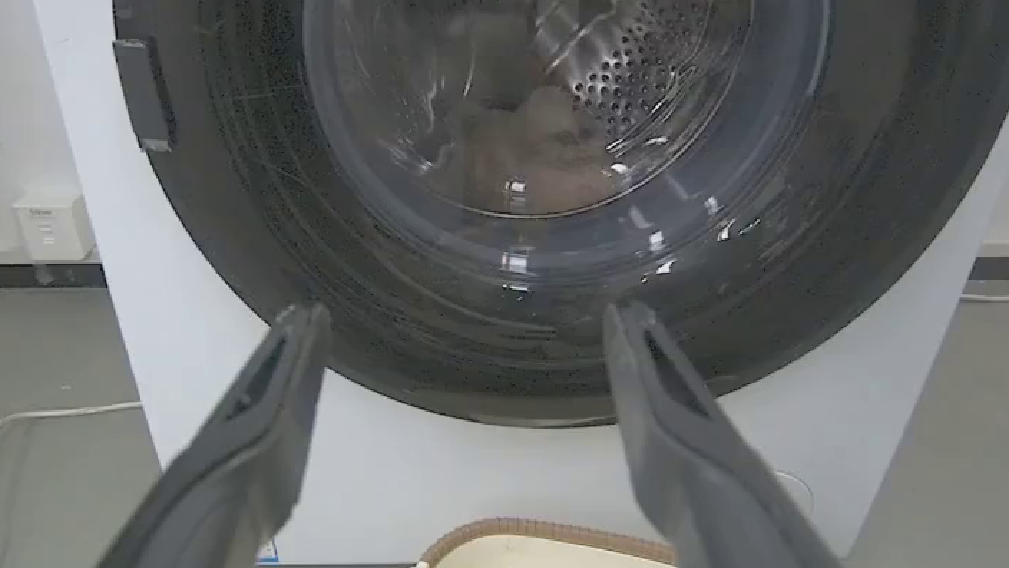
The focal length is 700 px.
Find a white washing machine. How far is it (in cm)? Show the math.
Location: (584, 43)
Edge pixels: (79, 171), (1005, 171)
Size in pixels = 1005 - 79 = 926 px
Physical size ≈ 59.7 cm
Distance = focal length × physical size / size in pixels = 700 × 59.7 / 926 = 45.1 cm
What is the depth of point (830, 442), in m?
0.569
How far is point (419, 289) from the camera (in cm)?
46.9
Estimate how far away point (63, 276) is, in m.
1.118
